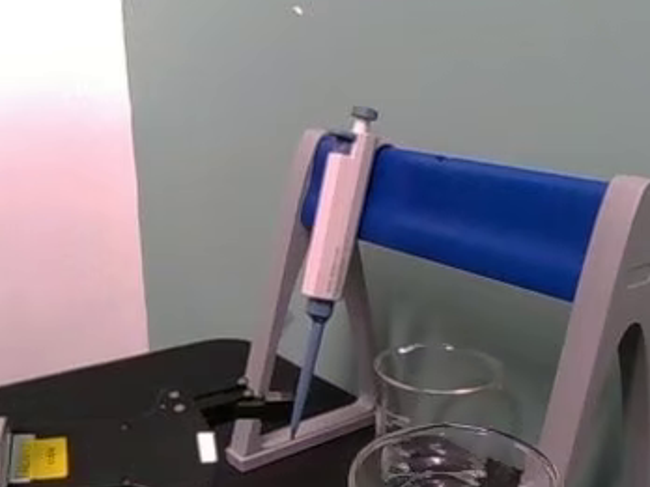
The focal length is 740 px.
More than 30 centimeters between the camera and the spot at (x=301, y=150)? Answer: yes
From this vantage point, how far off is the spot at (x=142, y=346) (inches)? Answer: 45
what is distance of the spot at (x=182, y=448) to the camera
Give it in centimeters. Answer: 38
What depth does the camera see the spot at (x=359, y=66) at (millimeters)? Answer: 669
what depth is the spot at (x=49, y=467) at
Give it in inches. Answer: 14
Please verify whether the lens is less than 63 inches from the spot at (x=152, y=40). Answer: yes
